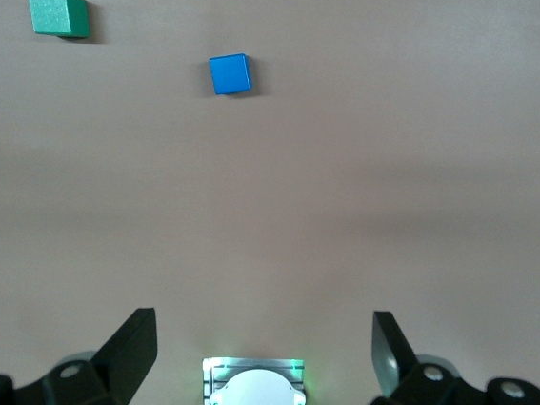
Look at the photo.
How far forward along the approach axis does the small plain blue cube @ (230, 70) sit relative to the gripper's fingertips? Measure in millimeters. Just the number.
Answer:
367
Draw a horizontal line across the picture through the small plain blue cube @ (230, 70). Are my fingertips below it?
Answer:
Yep.
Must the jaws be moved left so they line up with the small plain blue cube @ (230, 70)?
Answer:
Yep.
